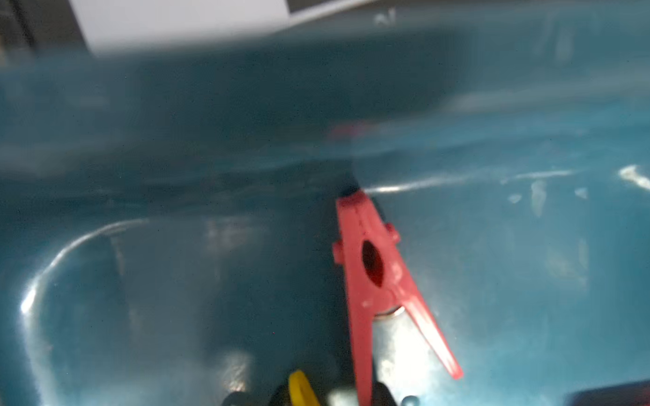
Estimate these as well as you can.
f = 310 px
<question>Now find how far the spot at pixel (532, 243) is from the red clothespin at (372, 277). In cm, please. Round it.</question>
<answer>5</answer>
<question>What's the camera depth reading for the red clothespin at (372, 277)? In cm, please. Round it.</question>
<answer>8</answer>
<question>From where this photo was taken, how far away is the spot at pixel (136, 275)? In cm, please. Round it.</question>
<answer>8</answer>
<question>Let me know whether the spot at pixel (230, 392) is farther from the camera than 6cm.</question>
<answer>yes</answer>
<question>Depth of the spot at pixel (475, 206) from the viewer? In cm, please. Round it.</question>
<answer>9</answer>
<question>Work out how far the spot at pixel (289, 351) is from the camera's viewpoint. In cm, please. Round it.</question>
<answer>9</answer>
